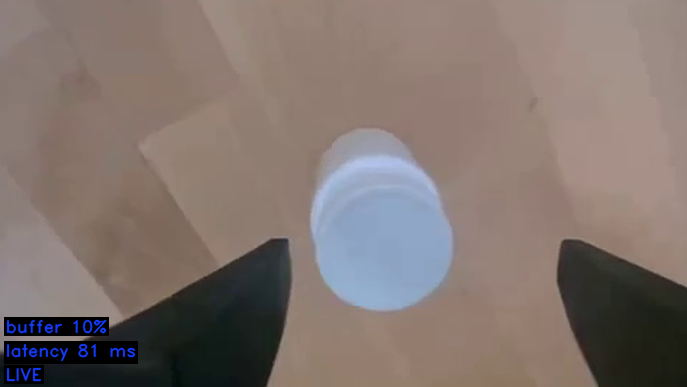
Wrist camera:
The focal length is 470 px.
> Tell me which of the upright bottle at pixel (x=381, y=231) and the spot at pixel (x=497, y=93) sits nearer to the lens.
the upright bottle at pixel (x=381, y=231)
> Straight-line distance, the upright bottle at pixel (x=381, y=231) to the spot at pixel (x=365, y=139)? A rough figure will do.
6 cm
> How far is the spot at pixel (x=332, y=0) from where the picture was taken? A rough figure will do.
17 cm
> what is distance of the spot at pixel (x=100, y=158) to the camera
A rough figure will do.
19 cm
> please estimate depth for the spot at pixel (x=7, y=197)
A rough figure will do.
19 cm
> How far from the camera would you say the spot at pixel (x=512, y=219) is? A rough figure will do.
19 cm
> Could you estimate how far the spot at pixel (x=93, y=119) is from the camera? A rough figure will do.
18 cm
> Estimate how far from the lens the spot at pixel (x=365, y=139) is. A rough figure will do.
17 cm
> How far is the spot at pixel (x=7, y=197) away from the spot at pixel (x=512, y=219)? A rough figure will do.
20 cm
